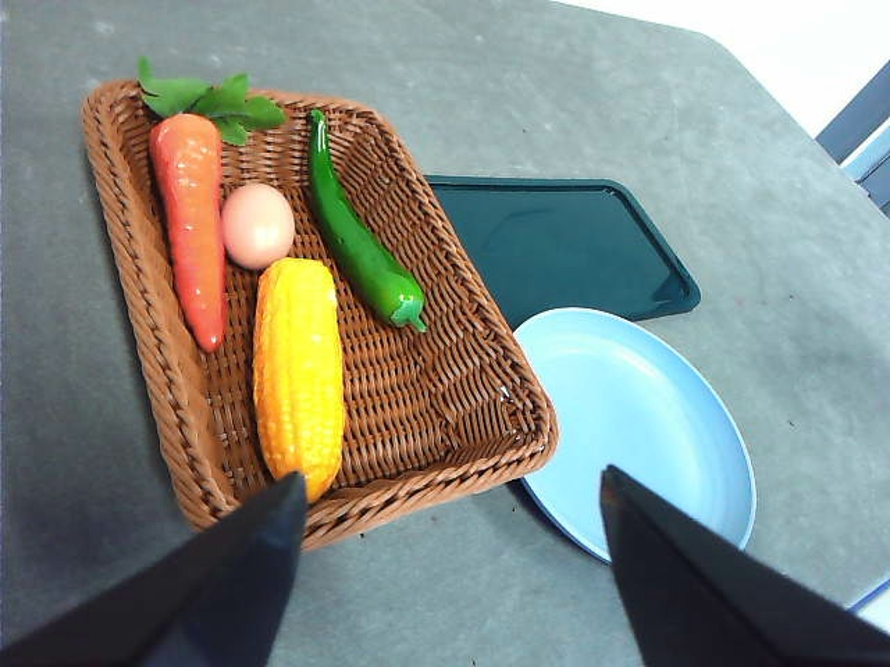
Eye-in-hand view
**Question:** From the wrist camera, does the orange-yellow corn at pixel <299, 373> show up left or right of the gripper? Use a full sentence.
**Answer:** Aligning the TCP with the orange-yellow corn at pixel <299, 373> requires a shift to the left.

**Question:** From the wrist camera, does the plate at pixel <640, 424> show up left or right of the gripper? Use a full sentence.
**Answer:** Aligning the TCP with the plate at pixel <640, 424> requires a shift to the right.

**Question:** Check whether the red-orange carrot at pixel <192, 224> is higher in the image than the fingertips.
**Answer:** Yes.

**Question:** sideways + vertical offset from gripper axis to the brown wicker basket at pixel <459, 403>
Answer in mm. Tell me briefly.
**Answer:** The gripper should go 1 mm right and 102 mm down.

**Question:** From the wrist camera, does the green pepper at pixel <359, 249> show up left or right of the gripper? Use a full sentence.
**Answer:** Aligning the TCP with the green pepper at pixel <359, 249> requires a shift to the left.

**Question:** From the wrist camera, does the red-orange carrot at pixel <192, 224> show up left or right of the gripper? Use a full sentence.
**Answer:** Aligning the TCP with the red-orange carrot at pixel <192, 224> requires a shift to the left.

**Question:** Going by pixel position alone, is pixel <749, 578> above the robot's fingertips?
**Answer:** No.

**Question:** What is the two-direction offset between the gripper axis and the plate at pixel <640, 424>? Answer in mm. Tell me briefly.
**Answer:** Move 134 mm right and 153 mm down.

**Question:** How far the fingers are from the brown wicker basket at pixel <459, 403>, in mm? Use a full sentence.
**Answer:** Right now, the brown wicker basket at pixel <459, 403> is 259 mm from the gripper tips.

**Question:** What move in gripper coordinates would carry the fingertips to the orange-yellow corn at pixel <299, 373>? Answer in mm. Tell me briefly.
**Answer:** Go 78 mm left, 56 mm down and 180 mm forward.

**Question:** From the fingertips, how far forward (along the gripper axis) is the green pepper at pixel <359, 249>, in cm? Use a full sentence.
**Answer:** In the gripper's forward direction, the gap from the tips to the green pepper at pixel <359, 249> measures 29.3 cm.

